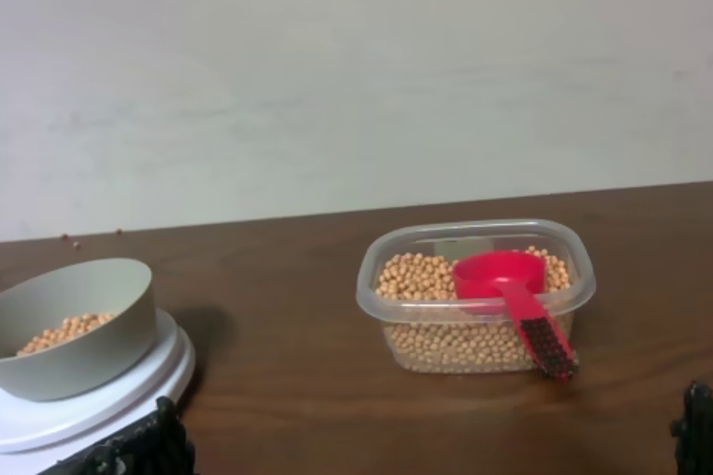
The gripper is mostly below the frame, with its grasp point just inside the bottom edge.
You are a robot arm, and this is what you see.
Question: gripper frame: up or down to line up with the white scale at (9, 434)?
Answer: Go down.

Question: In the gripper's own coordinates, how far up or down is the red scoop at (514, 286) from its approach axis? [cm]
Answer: Move 6.7 centimeters down.

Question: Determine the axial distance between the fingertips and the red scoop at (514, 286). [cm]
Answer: 20.6 centimeters from the fingertips.

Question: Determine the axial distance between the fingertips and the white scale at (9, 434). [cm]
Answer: 15.7 centimeters from the fingertips.

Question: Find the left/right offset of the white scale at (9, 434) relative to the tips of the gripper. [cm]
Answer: That's 25.3 centimeters left.

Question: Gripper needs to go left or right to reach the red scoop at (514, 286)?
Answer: Right, no doubt.

